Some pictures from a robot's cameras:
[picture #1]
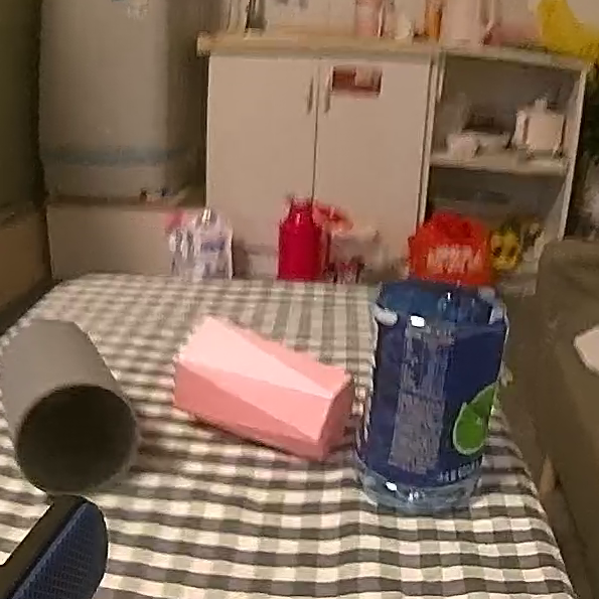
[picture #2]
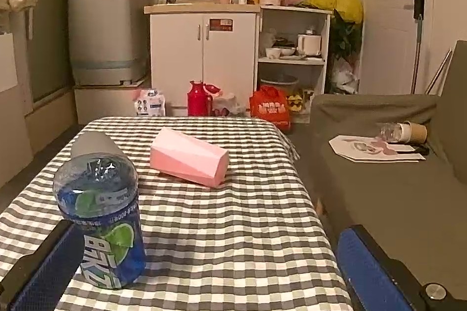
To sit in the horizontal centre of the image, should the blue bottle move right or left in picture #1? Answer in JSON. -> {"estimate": "left"}
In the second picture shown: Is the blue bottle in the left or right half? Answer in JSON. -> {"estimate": "left"}
